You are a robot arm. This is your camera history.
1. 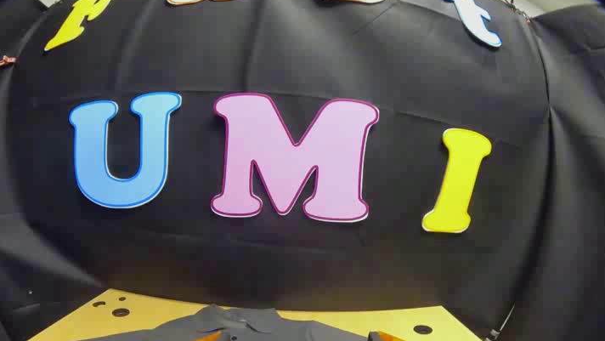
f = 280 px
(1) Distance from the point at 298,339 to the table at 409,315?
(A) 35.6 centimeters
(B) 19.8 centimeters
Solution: A
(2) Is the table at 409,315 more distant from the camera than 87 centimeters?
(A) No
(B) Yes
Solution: A
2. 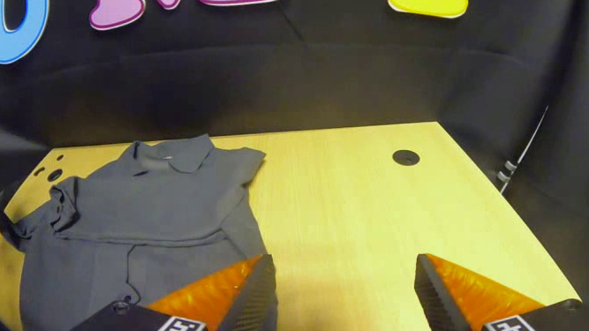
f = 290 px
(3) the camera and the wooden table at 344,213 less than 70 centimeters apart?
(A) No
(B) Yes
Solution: B
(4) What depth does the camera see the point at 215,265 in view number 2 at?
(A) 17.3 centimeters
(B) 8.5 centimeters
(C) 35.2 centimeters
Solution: C
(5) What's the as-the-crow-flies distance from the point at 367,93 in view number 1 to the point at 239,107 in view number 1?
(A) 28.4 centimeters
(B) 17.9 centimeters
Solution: A
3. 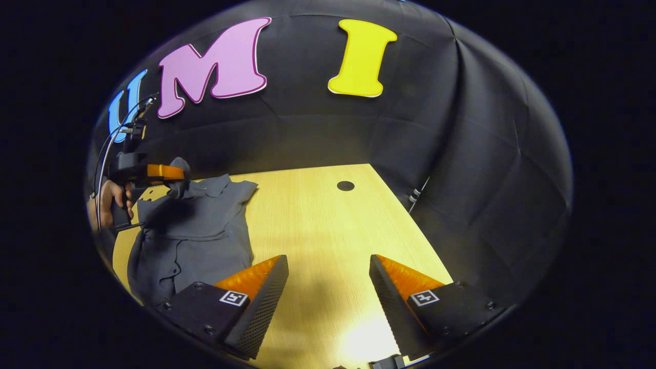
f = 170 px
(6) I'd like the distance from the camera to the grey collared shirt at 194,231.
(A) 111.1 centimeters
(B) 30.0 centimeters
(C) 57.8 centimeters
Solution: B
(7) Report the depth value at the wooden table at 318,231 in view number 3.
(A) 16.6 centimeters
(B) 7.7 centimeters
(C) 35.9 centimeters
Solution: C
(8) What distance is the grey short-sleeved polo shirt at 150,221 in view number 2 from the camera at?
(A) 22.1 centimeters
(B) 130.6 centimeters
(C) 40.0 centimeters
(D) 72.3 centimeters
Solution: C
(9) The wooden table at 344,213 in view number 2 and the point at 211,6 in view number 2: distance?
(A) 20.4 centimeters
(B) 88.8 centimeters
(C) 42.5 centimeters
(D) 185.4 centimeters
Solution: C
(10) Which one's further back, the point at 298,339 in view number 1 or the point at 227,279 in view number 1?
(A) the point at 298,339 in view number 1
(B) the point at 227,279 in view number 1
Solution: B
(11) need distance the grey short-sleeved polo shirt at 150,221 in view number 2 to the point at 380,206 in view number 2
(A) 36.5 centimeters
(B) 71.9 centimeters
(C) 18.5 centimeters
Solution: A
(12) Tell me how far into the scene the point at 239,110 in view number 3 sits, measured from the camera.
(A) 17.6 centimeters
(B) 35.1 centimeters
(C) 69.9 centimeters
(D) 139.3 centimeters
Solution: B
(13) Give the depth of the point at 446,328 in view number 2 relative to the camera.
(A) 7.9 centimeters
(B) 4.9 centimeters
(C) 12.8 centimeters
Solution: A
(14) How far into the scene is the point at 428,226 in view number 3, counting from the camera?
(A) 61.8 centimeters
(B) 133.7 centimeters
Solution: A
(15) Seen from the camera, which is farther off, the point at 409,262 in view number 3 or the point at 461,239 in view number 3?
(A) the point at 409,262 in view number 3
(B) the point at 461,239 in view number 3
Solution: B
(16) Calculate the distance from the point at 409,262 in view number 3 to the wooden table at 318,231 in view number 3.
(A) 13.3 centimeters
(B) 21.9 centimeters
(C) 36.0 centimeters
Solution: B
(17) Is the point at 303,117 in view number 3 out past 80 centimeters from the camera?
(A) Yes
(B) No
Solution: B
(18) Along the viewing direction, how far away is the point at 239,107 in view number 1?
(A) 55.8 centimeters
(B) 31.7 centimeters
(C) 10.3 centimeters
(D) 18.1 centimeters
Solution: A
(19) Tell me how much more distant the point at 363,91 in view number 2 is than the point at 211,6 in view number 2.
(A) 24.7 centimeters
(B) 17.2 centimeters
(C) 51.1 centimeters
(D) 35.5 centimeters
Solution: B
